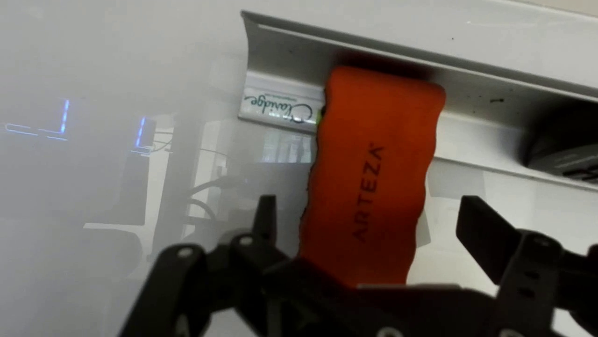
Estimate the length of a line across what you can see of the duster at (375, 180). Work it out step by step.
Real span: about 5.1 cm
Edge pixels: (311, 168), (425, 191)
Apparent span = sqrt((425 - 311)^2 + (191 - 168)^2) = 116 px
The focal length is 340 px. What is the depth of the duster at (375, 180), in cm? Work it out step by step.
Depth = focal length * real span / apparent span = 340 * 5.1 / 116 = 14.9 cm
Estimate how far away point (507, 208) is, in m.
0.207
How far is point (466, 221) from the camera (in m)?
0.151
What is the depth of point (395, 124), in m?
0.149
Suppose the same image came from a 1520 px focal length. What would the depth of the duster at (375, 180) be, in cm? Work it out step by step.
Depth = focal length * real span / apparent span = 1520 * 5.1 / 116 = 66.8 cm
